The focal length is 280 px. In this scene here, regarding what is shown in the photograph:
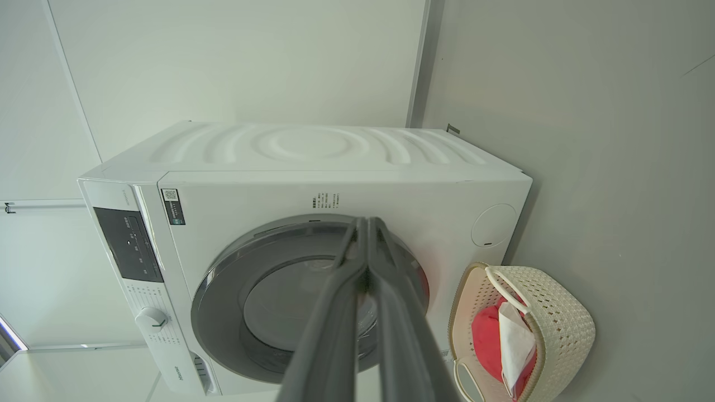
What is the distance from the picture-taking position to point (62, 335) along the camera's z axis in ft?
3.503

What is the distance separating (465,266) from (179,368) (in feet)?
2.013

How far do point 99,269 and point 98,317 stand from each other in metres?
0.262

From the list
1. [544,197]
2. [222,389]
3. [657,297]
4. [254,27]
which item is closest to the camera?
[657,297]

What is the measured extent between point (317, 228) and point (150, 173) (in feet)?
0.817

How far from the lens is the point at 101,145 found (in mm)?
821

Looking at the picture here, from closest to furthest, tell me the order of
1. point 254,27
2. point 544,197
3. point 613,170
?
point 613,170 < point 544,197 < point 254,27

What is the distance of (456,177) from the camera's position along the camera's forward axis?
17.98 inches

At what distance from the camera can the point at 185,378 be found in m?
0.567

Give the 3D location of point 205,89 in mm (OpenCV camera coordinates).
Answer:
(-442, -329, 807)

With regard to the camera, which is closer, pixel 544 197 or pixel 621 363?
pixel 621 363

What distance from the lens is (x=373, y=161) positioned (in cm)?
47.6

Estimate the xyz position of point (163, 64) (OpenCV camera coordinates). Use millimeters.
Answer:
(-535, -381, 756)

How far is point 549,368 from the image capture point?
0.357 metres

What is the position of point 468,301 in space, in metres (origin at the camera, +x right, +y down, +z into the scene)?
(0.234, 0.209, 0.575)

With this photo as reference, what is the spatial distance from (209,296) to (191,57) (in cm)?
68.3

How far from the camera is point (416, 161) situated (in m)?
0.496

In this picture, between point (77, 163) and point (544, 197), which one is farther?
point (77, 163)

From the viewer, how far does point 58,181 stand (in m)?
0.818

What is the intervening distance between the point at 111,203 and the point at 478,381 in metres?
0.711

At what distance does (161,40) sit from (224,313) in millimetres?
745

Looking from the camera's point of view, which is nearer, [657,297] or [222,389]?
[657,297]

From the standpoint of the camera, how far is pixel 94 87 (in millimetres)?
746
